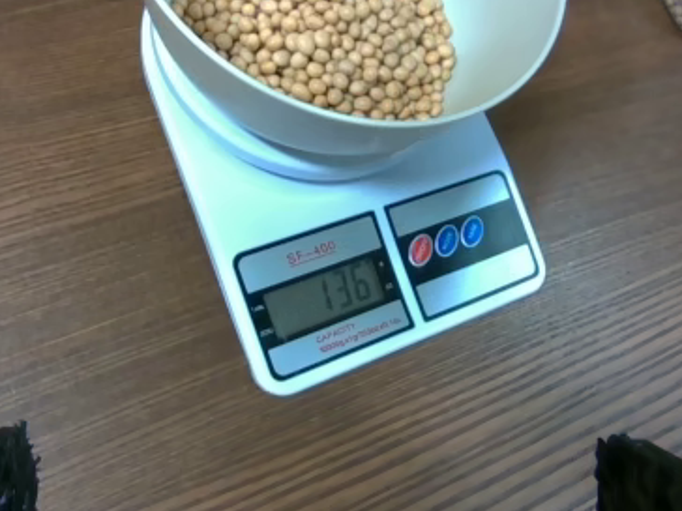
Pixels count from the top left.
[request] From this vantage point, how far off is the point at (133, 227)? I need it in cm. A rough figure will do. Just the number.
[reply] 27
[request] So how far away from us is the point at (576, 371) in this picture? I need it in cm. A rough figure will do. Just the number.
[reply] 31
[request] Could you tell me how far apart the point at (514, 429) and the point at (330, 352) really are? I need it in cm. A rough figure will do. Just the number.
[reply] 10
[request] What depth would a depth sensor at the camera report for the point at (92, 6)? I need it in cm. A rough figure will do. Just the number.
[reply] 29
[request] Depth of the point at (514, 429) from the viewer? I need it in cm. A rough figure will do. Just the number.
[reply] 29
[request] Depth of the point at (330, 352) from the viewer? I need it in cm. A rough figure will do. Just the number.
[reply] 26
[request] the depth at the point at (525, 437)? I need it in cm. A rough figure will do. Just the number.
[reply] 29
